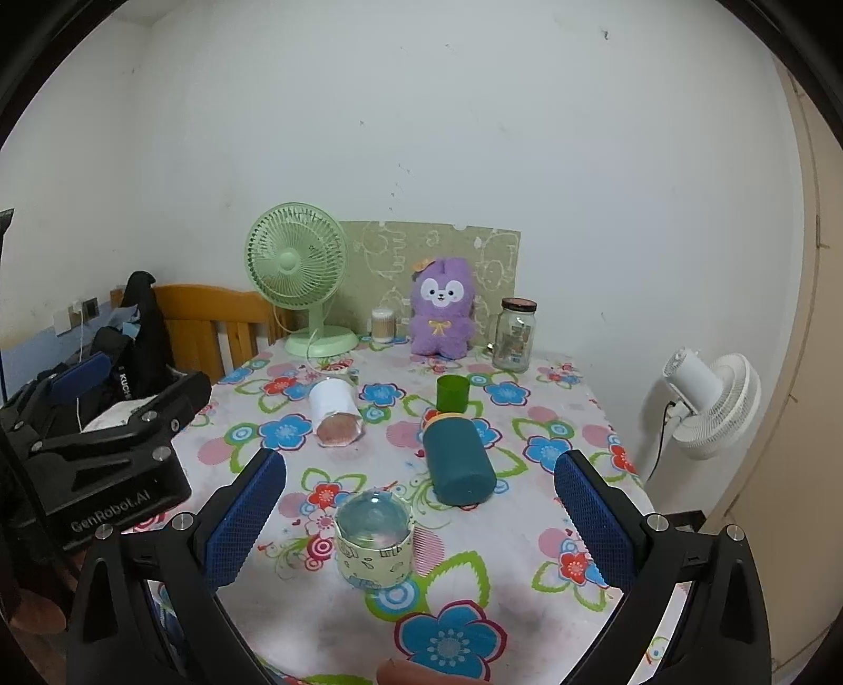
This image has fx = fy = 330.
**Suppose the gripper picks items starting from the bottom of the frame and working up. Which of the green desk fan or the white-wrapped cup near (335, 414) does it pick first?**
The white-wrapped cup

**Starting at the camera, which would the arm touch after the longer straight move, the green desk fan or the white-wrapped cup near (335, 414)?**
The green desk fan

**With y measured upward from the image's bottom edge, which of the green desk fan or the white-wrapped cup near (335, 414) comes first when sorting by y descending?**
The green desk fan

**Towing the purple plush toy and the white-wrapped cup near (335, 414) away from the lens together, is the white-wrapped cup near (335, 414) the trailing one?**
Yes

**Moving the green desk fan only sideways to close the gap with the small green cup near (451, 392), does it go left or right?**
Right

